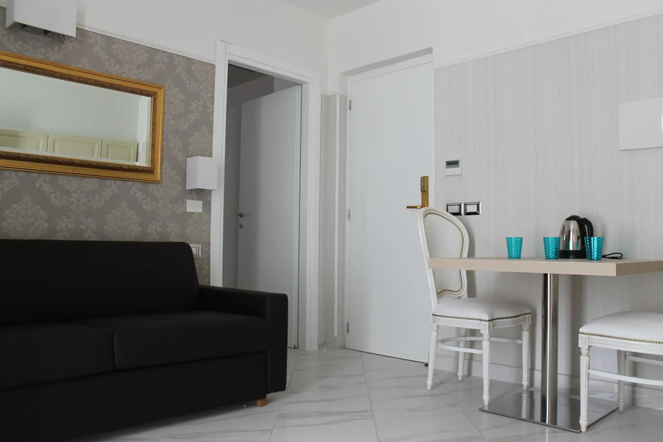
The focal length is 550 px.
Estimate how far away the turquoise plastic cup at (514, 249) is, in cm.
276.6
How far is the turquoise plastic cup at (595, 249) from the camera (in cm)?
261.5
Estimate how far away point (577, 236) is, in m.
2.848
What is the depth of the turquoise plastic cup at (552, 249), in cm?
270.5
